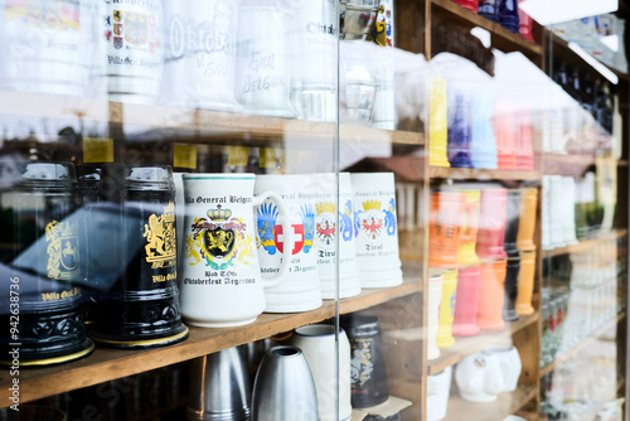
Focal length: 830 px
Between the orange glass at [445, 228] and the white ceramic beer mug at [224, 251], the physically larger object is the white ceramic beer mug.
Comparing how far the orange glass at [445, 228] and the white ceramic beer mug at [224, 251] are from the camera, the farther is the orange glass.
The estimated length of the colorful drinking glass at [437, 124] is 141 millimetres.
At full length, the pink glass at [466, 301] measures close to 122 millimetres.
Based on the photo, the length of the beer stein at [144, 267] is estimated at 191 millimetres.
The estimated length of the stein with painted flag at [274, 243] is 168 millimetres.
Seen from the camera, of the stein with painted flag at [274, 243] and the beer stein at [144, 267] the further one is the stein with painted flag.
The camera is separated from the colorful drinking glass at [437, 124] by 1316 millimetres.
